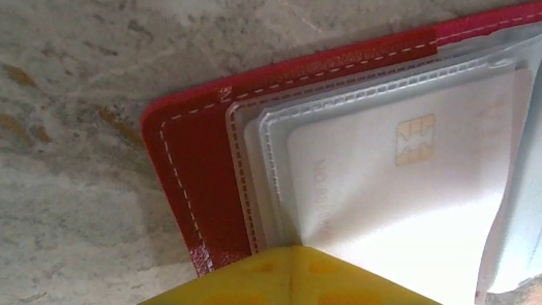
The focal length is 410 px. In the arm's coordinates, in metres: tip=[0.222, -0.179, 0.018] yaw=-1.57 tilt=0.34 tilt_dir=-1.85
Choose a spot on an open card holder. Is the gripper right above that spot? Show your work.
Open card holder: at (191, 179)
Where the gripper would land: (277, 240)
Gap right in the image ≈ -0.018 m
Gap up in the image ≈ 0.027 m
Image right, in the arm's axes = (cos(yaw), sin(yaw)) = (cos(-1.57), sin(-1.57)) = (0.001, -1.000)
Image up, in the arm's axes = (-sin(yaw), cos(yaw)) = (1.000, 0.001)
Move = gap right · image right + gap up · image up = -0.018 · (0.001, -1.000) + 0.027 · (1.000, 0.001) = (0.027, 0.018) m
Target = tip + move = (0.222, -0.179) + (0.027, 0.018) = (0.249, -0.161) m
Distance to move = √(0.027² + 0.018²) = 0.032 m
Lined up (within 0.02 m)? 0.032 ≥ 0.02, so no
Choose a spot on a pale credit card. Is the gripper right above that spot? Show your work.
Pale credit card: at (403, 179)
Where the gripper would land: (277, 240)
Gap right in the image ≈ 0.027 m
Gap up in the image ≈ 0.020 m
Image right, in the arm's axes = (cos(yaw), sin(yaw)) = (cos(-1.57), sin(-1.57)) = (0.001, -1.000)
Image up, in the arm's axes = (-sin(yaw), cos(yaw)) = (1.000, 0.001)
Move = gap right · image right + gap up · image up = 0.027 · (0.001, -1.000) + 0.020 · (1.000, 0.001) = (0.020, -0.027) m
Target = tip + move = (0.222, -0.179) + (0.020, -0.027) = (0.242, -0.206) m
Distance to move = √(0.020² + (-0.027)²) = 0.034 m
Lined up (within 0.02 m)? 0.034 ≥ 0.02, so no
